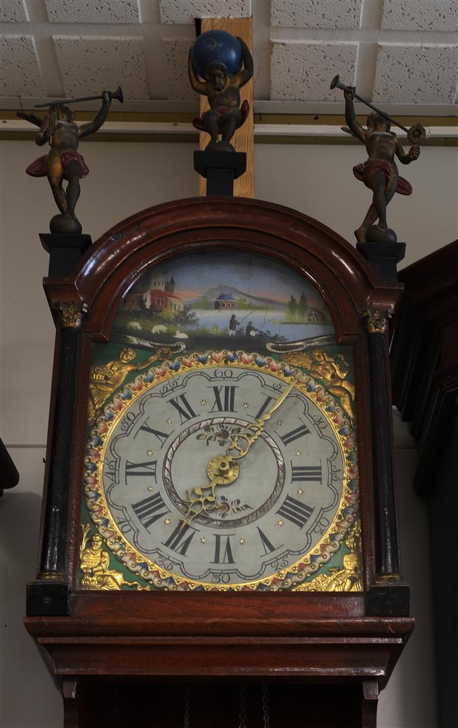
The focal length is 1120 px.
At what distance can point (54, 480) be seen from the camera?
1982mm

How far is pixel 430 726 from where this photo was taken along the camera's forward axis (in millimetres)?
2516

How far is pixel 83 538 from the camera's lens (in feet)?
6.46

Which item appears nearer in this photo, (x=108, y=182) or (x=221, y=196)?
(x=221, y=196)

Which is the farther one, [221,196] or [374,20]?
[374,20]

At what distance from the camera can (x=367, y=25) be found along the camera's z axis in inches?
119

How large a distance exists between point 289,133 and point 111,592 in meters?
1.68

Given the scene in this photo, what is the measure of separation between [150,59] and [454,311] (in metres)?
1.26

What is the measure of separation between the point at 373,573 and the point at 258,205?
30.1 inches

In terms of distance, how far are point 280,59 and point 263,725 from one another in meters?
1.79

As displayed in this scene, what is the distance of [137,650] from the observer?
74.1 inches

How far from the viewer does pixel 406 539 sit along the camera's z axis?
2.69 meters

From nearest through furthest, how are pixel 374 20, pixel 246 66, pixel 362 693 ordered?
pixel 362 693
pixel 246 66
pixel 374 20

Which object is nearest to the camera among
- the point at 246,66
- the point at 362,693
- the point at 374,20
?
the point at 362,693

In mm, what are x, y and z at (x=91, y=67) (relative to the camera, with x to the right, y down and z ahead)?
(-380, -817, 3104)

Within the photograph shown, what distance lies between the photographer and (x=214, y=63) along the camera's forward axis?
2.41 metres

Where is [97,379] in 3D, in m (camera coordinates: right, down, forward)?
(-0.25, 0.03, 2.12)

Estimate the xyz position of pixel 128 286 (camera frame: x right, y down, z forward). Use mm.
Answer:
(-195, -150, 2189)

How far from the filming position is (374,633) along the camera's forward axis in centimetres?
187

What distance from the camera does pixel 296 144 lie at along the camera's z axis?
3.20 metres

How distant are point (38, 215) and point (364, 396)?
1347 millimetres

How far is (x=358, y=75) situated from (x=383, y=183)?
899 millimetres

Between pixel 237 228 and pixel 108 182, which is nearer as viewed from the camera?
pixel 237 228
